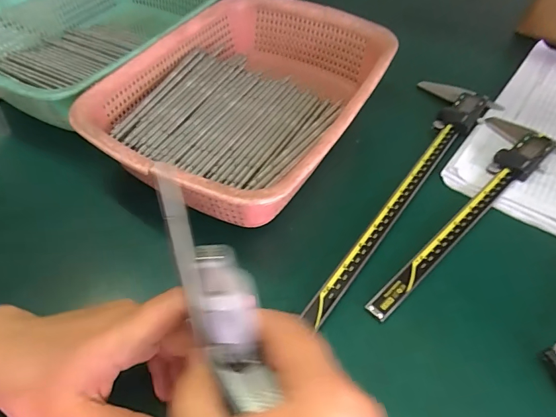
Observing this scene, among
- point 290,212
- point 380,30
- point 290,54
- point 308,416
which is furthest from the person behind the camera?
point 290,54

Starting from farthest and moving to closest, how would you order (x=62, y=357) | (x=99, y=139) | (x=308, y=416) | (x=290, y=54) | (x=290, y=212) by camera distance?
(x=290, y=54), (x=290, y=212), (x=99, y=139), (x=62, y=357), (x=308, y=416)

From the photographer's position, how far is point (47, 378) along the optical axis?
0.193m

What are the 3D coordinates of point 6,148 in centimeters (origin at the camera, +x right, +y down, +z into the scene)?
(-28.1, -6.2, 39.9)

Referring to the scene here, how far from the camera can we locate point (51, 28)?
0.498 m

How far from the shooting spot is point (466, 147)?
0.421 meters

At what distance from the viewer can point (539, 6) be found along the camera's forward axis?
0.532 metres

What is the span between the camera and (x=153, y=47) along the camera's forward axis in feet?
1.293

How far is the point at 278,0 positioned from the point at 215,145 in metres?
0.221

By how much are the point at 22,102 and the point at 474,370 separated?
0.507m

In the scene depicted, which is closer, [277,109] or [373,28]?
[277,109]

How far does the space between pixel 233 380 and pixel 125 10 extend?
559mm

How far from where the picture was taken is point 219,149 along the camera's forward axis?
0.346 metres

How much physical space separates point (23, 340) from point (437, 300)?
279 mm

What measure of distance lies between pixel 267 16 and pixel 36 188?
32.2 centimetres

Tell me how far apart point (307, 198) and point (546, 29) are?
0.435 m

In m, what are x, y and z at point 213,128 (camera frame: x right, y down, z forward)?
(-0.060, -0.074, 0.362)

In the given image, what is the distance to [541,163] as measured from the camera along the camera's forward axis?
0.403 meters

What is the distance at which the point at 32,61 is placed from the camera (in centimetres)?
44.4

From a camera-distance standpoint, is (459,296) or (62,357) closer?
(62,357)

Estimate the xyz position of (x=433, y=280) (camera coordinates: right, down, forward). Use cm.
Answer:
(12.2, 5.7, 32.7)

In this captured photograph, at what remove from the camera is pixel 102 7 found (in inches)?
21.05
